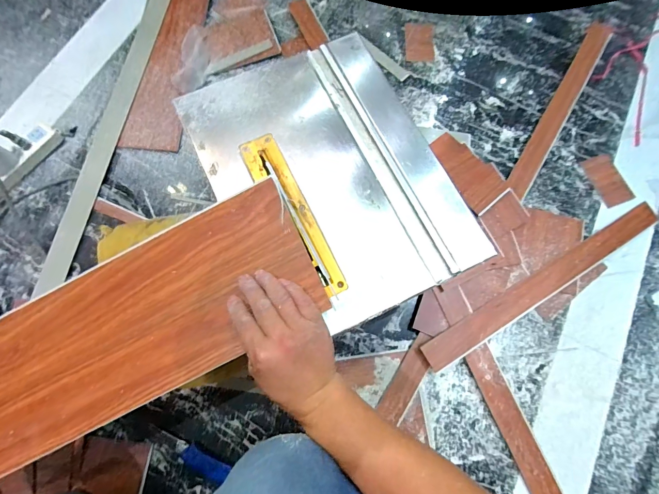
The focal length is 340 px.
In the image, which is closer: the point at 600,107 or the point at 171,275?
the point at 171,275

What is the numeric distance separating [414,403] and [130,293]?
518 mm

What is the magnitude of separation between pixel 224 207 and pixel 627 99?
1.05 metres

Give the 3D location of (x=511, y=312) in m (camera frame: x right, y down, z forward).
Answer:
(0.355, 0.128, 0.668)

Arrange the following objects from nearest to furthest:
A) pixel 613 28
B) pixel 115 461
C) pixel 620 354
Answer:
1. pixel 115 461
2. pixel 620 354
3. pixel 613 28

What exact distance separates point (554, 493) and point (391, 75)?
93.7cm

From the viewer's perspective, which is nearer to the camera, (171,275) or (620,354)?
(171,275)

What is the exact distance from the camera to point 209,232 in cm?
42.4

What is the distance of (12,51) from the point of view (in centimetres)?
87.0

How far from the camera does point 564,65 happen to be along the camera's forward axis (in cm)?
88.7

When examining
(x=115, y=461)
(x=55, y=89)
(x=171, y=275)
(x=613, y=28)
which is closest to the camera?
(x=171, y=275)

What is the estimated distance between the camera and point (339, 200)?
0.45m

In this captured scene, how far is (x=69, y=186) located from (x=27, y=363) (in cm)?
47.7

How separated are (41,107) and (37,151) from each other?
130 millimetres

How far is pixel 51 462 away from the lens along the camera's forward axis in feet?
2.00

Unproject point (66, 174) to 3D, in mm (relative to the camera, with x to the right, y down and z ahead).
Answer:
(-590, -162, 768)

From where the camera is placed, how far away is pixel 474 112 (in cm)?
84.2

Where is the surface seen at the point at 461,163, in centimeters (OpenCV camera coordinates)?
(28.0, -17.8, 72.4)

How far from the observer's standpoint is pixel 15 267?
0.72 meters

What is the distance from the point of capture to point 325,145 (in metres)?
0.48

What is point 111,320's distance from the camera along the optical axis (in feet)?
1.37

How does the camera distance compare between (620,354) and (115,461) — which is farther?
(620,354)

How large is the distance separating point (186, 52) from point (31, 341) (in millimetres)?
696
